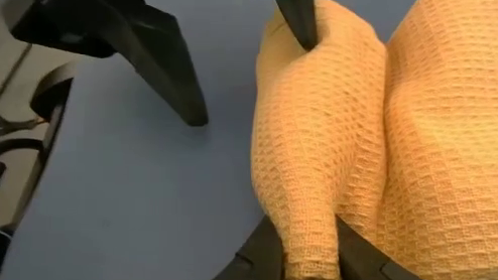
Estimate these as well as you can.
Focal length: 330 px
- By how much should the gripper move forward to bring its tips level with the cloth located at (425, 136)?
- Around 0.5 in
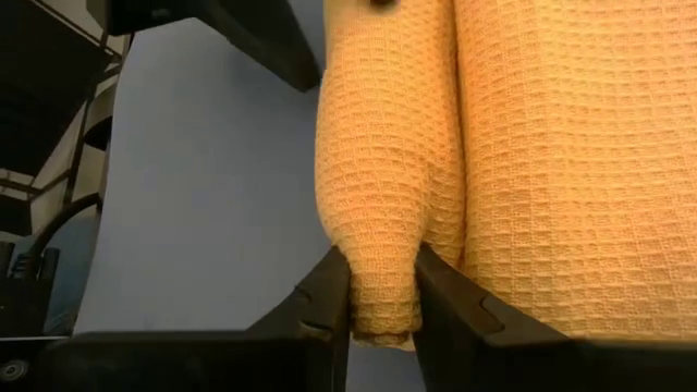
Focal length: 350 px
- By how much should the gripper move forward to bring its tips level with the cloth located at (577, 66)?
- Around 0.5 in
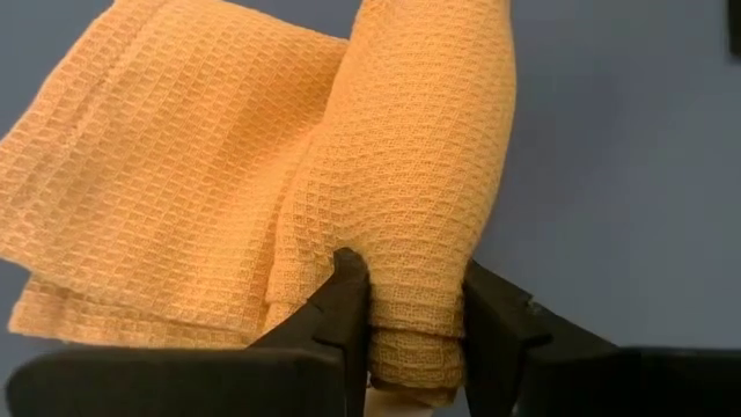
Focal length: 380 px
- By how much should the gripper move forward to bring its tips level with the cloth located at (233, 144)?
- Around 1.5 in
